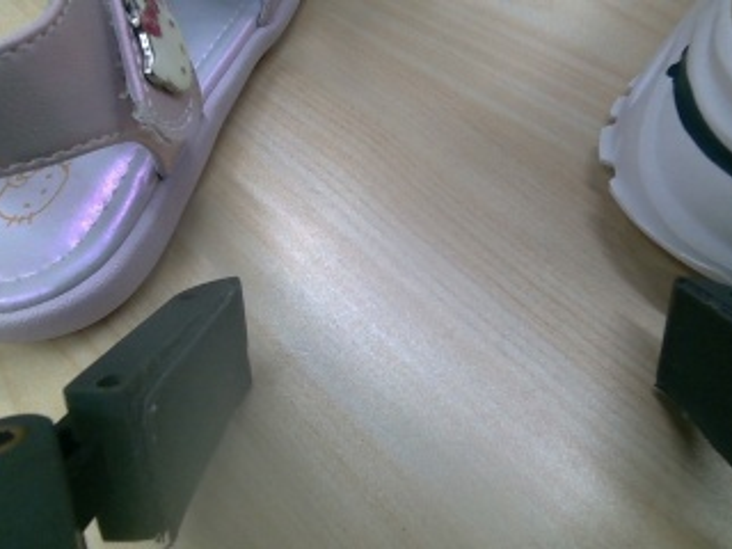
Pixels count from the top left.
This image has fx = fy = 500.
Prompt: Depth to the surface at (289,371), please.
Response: ~10.3 cm

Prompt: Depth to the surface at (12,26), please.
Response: ~16.4 cm

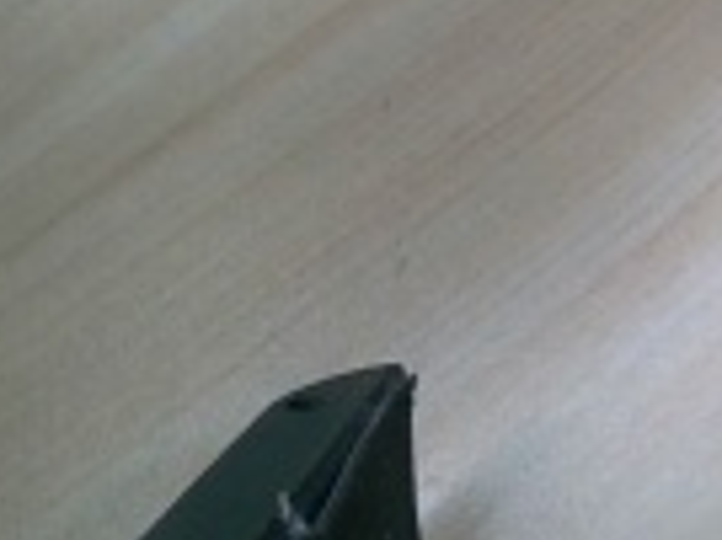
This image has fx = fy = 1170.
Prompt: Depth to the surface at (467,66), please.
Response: ~14.2 cm

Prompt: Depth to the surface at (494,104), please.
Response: ~13.9 cm

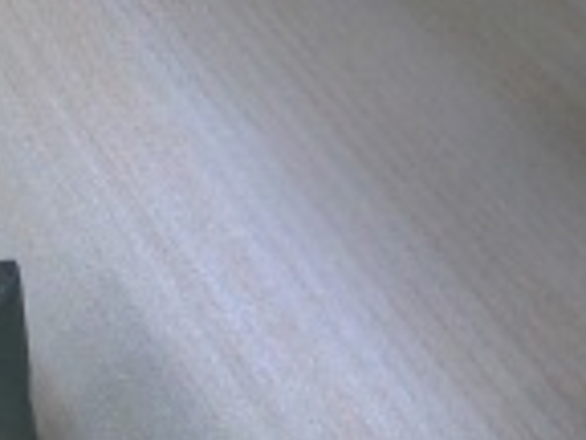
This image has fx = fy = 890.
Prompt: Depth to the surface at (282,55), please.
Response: ~13.1 cm

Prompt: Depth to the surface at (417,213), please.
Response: ~11.7 cm

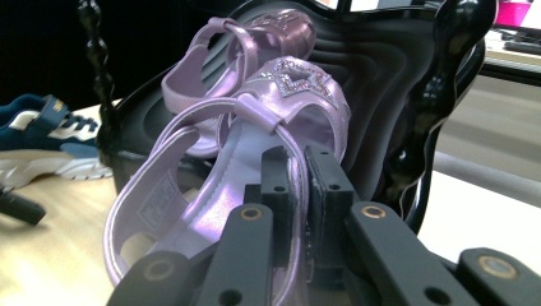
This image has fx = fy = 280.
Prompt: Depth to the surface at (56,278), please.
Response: ~23.8 cm

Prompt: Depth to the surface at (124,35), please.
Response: ~116.8 cm

